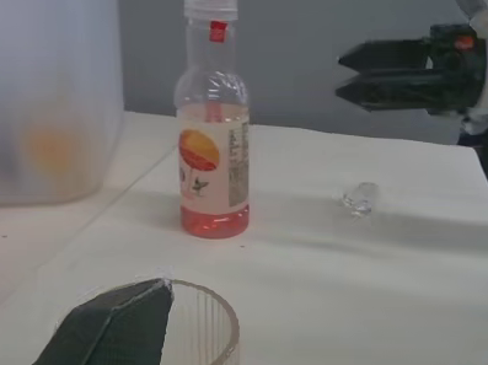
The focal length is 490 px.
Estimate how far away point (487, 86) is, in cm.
33.8
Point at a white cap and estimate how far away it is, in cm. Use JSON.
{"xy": [207, 5], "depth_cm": 35.6}
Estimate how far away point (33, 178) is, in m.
0.445
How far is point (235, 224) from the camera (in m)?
0.435
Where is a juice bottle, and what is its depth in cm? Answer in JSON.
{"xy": [212, 98], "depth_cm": 38.2}
